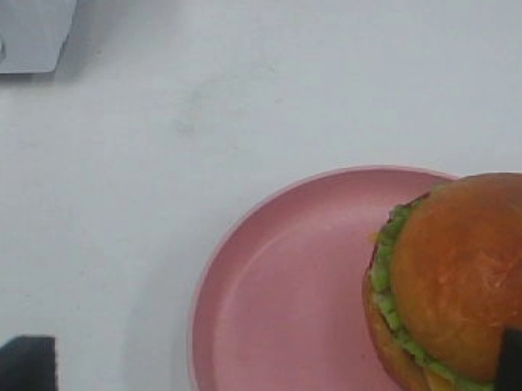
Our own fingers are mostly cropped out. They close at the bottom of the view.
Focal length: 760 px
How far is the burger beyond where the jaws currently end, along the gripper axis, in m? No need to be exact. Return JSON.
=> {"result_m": 0.17}
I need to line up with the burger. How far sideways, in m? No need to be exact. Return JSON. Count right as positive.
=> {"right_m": 0.09}
